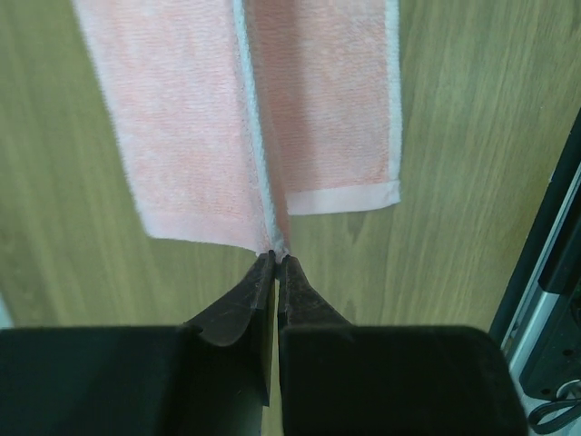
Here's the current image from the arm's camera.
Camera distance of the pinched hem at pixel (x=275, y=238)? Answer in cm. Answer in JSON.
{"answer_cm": 14.9}
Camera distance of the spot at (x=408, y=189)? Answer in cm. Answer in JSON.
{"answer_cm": 21.4}
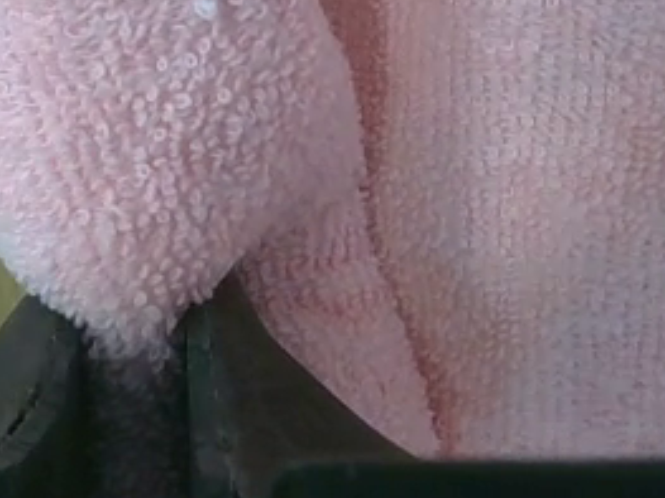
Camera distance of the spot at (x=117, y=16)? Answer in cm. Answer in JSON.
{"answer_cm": 10.6}
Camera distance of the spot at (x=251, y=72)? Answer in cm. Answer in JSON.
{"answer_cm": 11.4}
